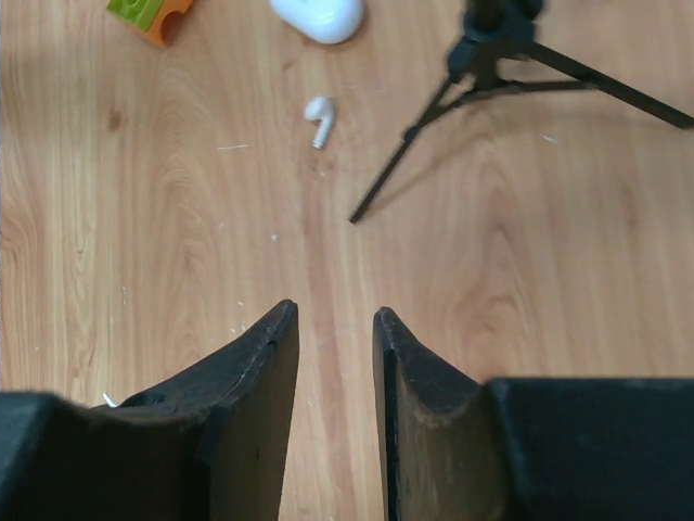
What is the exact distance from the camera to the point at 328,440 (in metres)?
0.279

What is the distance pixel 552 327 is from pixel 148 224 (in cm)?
27.2

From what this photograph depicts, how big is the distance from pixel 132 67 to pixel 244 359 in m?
0.332

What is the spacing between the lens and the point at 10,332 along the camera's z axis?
35.6cm

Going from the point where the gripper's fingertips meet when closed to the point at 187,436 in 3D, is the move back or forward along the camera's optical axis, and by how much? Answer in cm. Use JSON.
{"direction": "back", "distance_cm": 9.6}

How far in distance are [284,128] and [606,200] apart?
0.652ft

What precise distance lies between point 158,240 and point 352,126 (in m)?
0.156

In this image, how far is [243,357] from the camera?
100 mm

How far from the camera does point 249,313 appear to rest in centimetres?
30.1

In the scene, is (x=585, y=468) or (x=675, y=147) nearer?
(x=585, y=468)

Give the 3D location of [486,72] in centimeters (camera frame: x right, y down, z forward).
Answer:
(7.1, -9.6, 23.5)

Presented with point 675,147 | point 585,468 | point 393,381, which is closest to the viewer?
point 585,468

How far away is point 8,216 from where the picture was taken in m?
0.369

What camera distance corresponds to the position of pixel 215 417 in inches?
2.57

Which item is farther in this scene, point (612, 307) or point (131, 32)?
point (131, 32)

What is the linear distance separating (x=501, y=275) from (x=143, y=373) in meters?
0.243

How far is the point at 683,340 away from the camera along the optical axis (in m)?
0.231

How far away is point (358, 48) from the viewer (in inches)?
11.75

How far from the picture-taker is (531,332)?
0.252m

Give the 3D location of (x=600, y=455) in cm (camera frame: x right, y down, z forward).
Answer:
(1.7, 1.3, 3.1)

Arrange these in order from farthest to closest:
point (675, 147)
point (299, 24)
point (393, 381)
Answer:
point (299, 24)
point (675, 147)
point (393, 381)

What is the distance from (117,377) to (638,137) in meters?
0.358

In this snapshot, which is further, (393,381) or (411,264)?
(411,264)

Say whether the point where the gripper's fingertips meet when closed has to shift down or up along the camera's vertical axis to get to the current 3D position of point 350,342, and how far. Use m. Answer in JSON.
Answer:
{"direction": "down", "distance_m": 0.032}

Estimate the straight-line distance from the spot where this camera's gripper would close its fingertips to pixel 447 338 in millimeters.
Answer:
133

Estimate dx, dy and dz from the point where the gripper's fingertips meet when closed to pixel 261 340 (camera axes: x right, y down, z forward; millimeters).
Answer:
(-16, 2, -38)

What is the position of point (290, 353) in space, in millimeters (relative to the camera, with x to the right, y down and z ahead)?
(-16, 26, 133)
